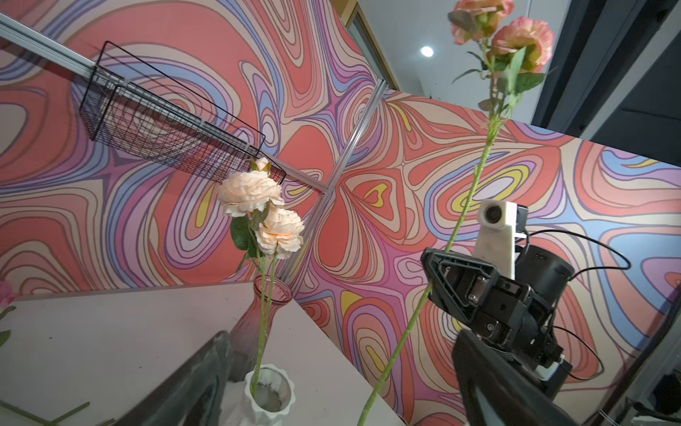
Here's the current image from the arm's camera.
In this image, is the vase near (269, 396) over 200 millimetres away from the camera?

Yep

In this image, is pixel (387, 341) over 600 millimetres away from the camera?

Yep

In this image, is pixel (579, 302) over 400 millimetres away from the camera?

Yep

In this image, is pixel (265, 55) over 500 millimetres away from the camera?

Yep

In this image, is pixel (122, 242) over 1500 millimetres away from the camera?

Nope

In this image, is pixel (347, 396) over 1000 millimetres away from the camera?

Nope

How far into the scene is pixel (336, 179), counting from the camera, in millimetres? Roughly is fine.

1067 millimetres

Tell me how far into the scene pixel (465, 300) sits, measured from the camera. [millimetres] Roughly is fine.

254 millimetres

